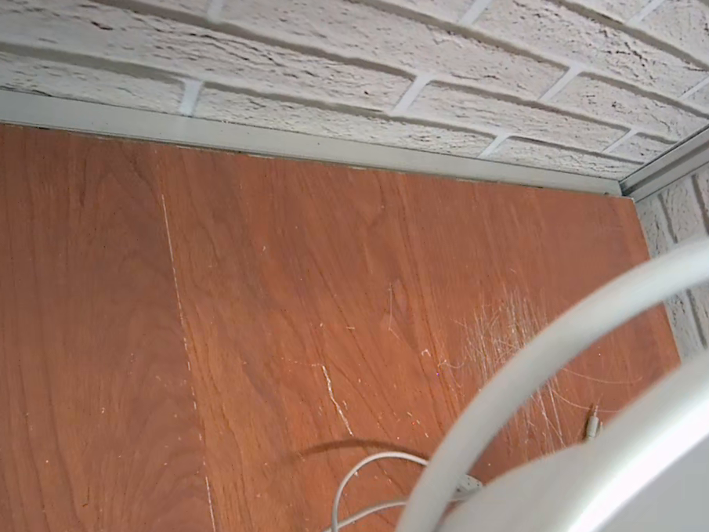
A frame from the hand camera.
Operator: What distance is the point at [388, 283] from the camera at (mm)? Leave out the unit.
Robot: 446
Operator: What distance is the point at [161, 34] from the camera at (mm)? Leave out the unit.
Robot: 368
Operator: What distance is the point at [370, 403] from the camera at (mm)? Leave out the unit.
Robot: 395
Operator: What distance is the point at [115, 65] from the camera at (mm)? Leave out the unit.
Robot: 380
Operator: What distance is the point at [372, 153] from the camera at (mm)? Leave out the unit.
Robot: 504
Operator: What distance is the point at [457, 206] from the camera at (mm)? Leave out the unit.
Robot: 521
